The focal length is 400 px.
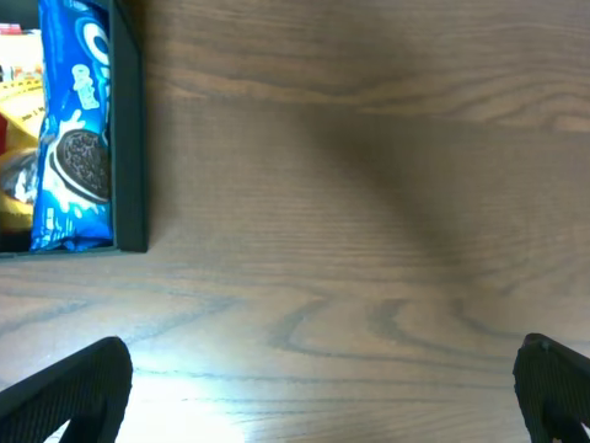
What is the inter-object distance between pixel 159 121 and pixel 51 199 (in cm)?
14.0

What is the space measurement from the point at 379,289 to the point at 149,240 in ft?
0.685

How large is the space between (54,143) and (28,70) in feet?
0.293

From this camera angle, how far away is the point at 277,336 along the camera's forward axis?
0.352 m

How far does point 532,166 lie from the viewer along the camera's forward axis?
40.8cm

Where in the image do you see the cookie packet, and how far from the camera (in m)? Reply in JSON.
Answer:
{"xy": [75, 135], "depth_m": 0.252}

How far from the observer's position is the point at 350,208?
37.4cm

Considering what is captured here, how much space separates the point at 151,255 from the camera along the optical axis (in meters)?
0.345

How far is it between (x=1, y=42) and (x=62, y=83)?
0.084 meters

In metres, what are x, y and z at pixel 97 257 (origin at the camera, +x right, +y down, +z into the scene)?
(-0.162, 0.030, 0.338)

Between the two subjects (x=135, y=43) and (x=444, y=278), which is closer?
(x=135, y=43)

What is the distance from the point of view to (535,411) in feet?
0.268

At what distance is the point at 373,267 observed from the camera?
37.1 cm

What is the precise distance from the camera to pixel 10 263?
12.93 inches

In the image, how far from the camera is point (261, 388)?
0.345m

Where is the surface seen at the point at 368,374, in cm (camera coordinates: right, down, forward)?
(6.7, 13.9, 35.9)

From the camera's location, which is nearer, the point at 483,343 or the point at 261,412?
the point at 261,412

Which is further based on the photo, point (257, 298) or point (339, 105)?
point (339, 105)
